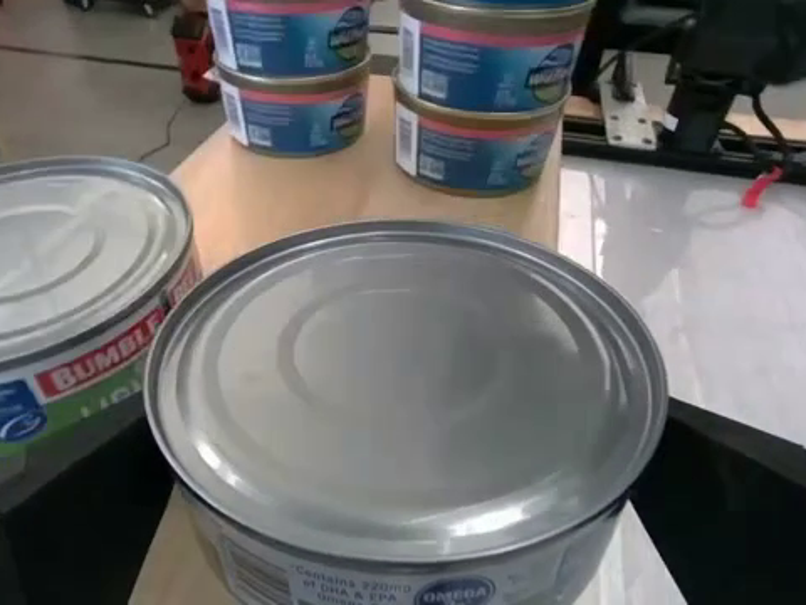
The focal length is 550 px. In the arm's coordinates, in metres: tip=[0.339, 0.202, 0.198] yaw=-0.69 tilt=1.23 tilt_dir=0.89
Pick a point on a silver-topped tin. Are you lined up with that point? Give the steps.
Silver-topped tin: at (410, 404)
Spot straight below the gripper: (397, 402)
Offset right in the picture: about 0.000 m
Offset up in the picture: about -0.016 m
Picture right, in the arm's axes = (cos(yaw), sin(yaw)) = (cos(-0.69), sin(-0.69)) = (0.771, -0.637)
Picture up, in the arm's axes = (-sin(yaw), cos(yaw)) = (0.637, 0.771)
Move = offset right * picture right + offset up * picture up = 0.000 * (0.771, -0.637) + (-0.016) * (0.637, 0.771) = (-0.010, -0.012) m
New position = tip + move = (0.339, 0.202) + (-0.010, -0.012) = (0.329, 0.190) m
Distance to move = sqrt((-0.010)^2 + (-0.012)^2) = 0.016 m
Lined up (within 0.02 m)? 0.016 < 0.02, so yes
